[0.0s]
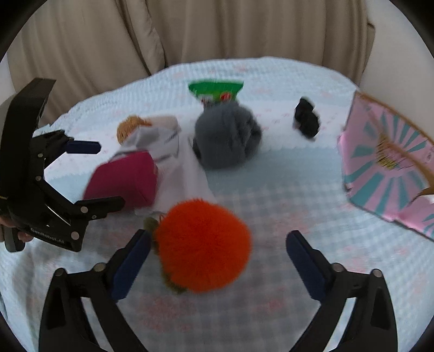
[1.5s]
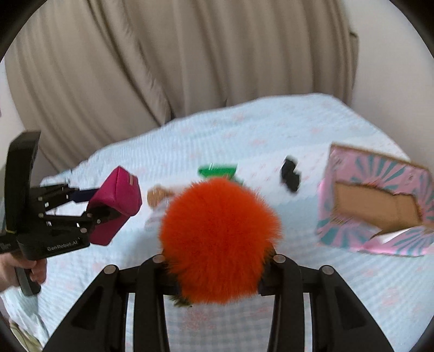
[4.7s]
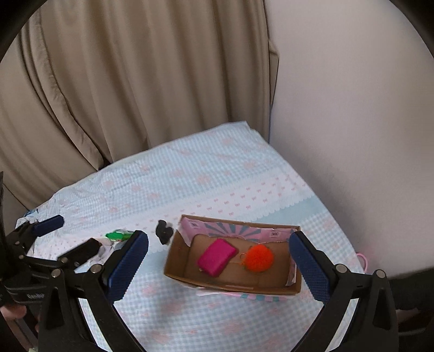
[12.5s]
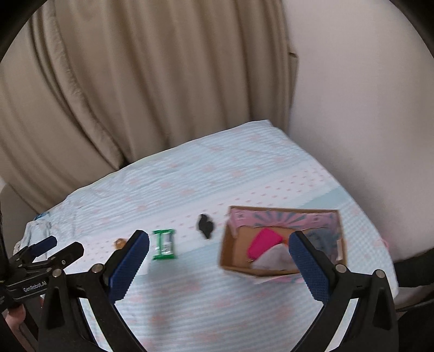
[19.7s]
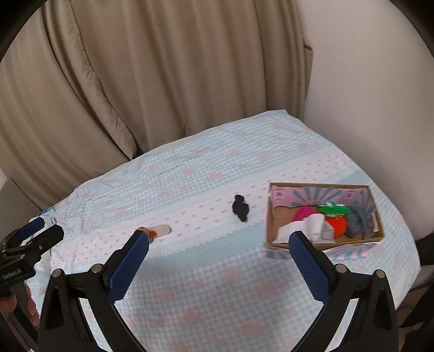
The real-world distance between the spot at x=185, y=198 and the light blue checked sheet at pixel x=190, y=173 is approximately 12.3 cm.
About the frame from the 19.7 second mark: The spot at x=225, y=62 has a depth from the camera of 63.7 cm.
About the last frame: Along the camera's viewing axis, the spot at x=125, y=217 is 56.5 cm out.
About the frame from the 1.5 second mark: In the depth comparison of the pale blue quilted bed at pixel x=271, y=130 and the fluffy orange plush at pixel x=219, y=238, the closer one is the fluffy orange plush.
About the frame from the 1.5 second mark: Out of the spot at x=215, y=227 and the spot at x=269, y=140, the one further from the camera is the spot at x=269, y=140.
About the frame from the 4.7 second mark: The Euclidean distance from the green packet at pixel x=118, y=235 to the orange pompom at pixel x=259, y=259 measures 42.7 cm.
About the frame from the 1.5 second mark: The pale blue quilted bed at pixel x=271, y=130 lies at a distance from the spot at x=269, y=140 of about 5.9 cm.
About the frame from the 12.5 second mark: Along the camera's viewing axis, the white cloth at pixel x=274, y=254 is 38.3 cm out.
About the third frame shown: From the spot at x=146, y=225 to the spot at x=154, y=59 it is 71.5 cm.
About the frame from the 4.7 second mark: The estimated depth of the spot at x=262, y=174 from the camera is 63.0 cm.
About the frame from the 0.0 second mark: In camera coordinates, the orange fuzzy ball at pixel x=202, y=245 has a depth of 11.2 cm.
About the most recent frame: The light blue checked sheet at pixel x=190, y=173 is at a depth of 65.3 cm.
